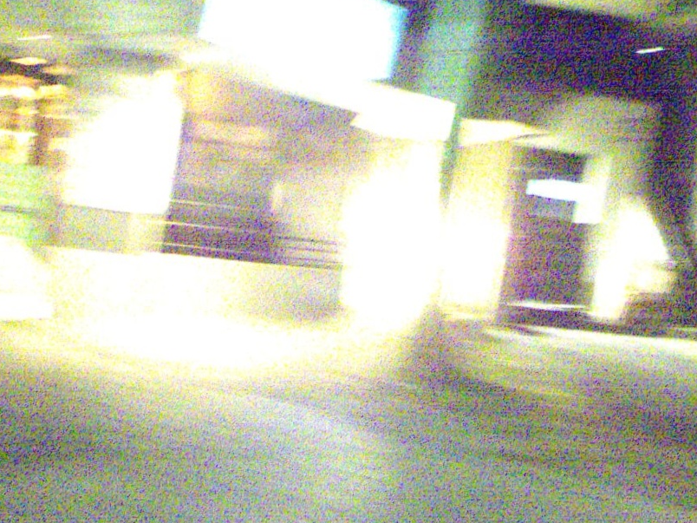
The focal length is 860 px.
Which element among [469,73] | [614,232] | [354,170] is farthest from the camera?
[614,232]

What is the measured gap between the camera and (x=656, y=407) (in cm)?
865

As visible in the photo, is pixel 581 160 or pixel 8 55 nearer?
pixel 8 55

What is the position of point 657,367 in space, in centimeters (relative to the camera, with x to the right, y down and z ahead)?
(393, 129, 1126)

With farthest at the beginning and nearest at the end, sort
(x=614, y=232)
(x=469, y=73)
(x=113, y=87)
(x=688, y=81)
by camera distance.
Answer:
(x=688, y=81)
(x=614, y=232)
(x=113, y=87)
(x=469, y=73)

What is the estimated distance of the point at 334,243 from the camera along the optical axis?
42.6 ft

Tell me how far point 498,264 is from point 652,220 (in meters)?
7.47

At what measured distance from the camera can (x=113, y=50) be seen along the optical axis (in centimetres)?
488

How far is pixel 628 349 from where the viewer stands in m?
12.6

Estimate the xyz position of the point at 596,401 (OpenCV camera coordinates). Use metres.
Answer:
(2.41, 1.31, 8.59)

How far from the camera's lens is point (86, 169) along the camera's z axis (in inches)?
317

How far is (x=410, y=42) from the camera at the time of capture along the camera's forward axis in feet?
27.7

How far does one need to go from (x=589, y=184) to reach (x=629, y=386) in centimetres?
807

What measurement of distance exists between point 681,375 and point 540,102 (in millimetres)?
3799

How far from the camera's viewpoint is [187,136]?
14.7 meters

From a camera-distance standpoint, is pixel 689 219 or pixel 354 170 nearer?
pixel 354 170

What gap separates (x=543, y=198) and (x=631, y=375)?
7.13 m

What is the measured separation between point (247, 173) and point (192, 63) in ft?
18.2

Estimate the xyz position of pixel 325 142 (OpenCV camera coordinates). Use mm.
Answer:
(-370, -1775, 13142)

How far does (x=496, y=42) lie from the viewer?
293 inches

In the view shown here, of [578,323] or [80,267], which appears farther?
[578,323]

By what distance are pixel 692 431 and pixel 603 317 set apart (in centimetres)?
891

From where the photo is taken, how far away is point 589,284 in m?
16.3
